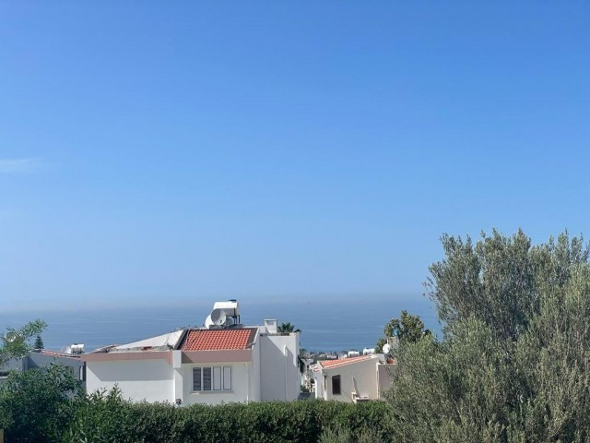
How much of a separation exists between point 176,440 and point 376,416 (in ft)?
17.8

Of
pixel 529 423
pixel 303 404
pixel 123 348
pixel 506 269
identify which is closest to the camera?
pixel 529 423

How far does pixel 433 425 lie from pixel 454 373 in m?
1.13

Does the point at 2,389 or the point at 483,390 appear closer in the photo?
the point at 483,390

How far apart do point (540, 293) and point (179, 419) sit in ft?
32.8

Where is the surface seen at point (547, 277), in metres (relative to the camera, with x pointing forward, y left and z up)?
(14.59, -5.50, -1.22)

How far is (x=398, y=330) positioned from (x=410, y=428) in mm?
22414

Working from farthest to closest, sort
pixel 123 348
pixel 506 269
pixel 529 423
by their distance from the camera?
pixel 123 348, pixel 506 269, pixel 529 423

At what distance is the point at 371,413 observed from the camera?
17812mm

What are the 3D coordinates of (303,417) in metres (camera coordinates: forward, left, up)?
(18.05, -0.24, -5.29)

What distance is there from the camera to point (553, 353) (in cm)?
1309

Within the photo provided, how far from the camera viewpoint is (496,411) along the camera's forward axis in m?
12.8

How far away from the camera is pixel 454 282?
1524 centimetres

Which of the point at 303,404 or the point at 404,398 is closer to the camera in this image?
the point at 404,398

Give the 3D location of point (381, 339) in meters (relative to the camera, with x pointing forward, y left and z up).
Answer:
(41.69, -5.38, -7.33)

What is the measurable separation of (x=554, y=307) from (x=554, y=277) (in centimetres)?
138

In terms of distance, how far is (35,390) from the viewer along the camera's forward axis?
691 inches

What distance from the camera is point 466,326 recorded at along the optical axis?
45.8 feet

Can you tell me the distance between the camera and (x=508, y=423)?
12.7 m

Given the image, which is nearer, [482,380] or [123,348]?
[482,380]

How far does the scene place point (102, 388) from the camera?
2375cm

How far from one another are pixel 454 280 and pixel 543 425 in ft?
12.6

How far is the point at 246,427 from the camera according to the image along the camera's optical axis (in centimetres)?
1811
